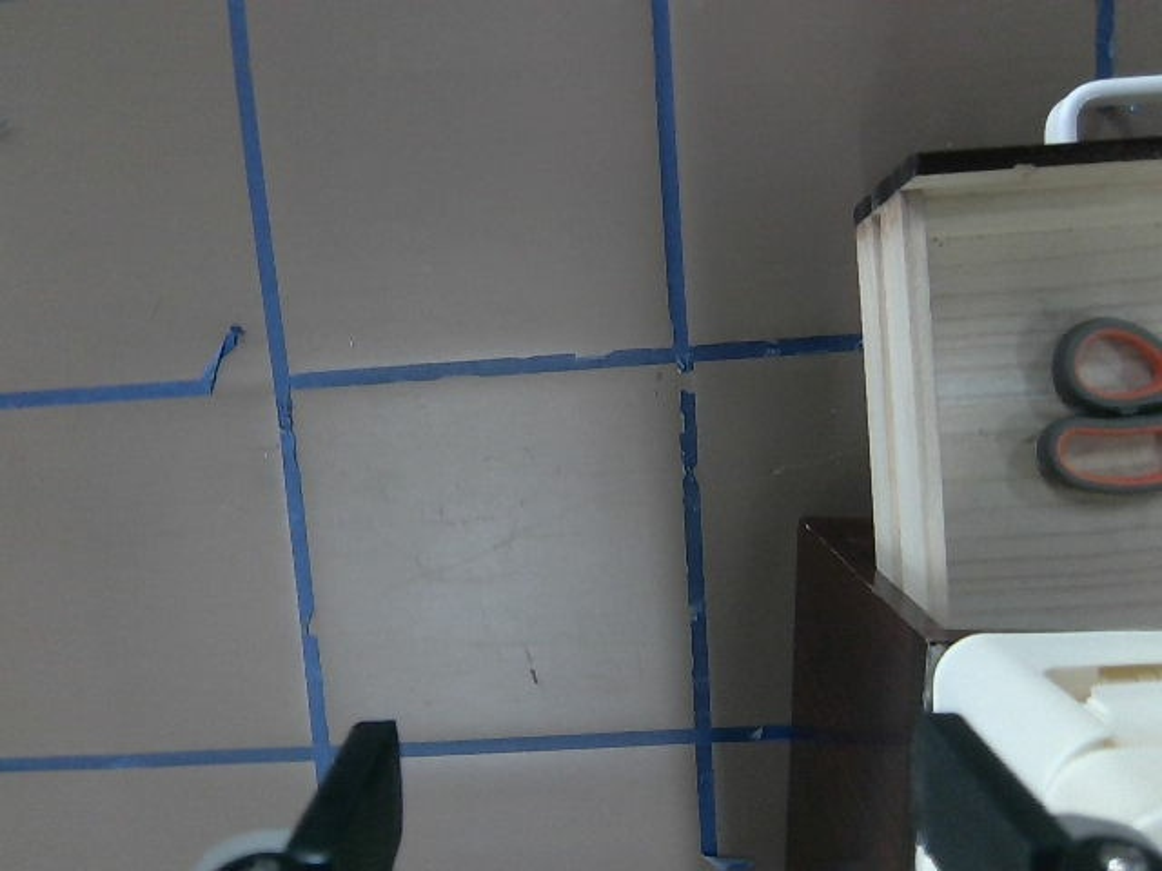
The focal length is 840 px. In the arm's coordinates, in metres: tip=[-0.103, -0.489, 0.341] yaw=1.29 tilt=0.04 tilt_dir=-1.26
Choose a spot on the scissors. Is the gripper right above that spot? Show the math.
Scissors: pixel (1102, 449)
Going straight down, the gripper lands at: (628, 459)
Error right in the picture ~ 0.215 m
Error up in the picture ~ 0.020 m
Picture right, in the arm's axes = (cos(yaw), sin(yaw)) = (cos(1.29), sin(1.29)) = (0.277, 0.961)
Picture up, in the arm's axes = (-sin(yaw), cos(yaw)) = (-0.961, 0.277)
Move = error right * picture right + error up * picture up = 0.215 * (0.277, 0.961) + 0.020 * (-0.961, 0.277) = (0.040, 0.212) m
Goal = tip + move = (-0.103, -0.489) + (0.040, 0.212) = (-0.063, -0.277) m
Length of the move = sqrt(0.040**2 + 0.212**2) = 0.216 m
Lined up (within 0.02 m)? 0.216 >= 0.02, so no
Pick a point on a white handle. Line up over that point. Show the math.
White handle: pixel (1135, 89)
Going straight down, the gripper lands at: (628, 459)
Error right in the picture ~ 0.256 m
Error up in the picture ~ 0.195 m
Picture right, in the arm's axes = (cos(yaw), sin(yaw)) = (cos(1.29), sin(1.29)) = (0.277, 0.961)
Picture up, in the arm's axes = (-sin(yaw), cos(yaw)) = (-0.961, 0.277)
Move = error right * picture right + error up * picture up = 0.256 * (0.277, 0.961) + 0.195 * (-0.961, 0.277) = (-0.116, 0.300) m
Goal = tip + move = (-0.103, -0.489) + (-0.116, 0.300) = (-0.219, -0.189) m
Length of the move = sqrt((-0.116)**2 + 0.300**2) = 0.322 m
Lined up to begin with (within 0.02 m)? 0.322 >= 0.02, so no
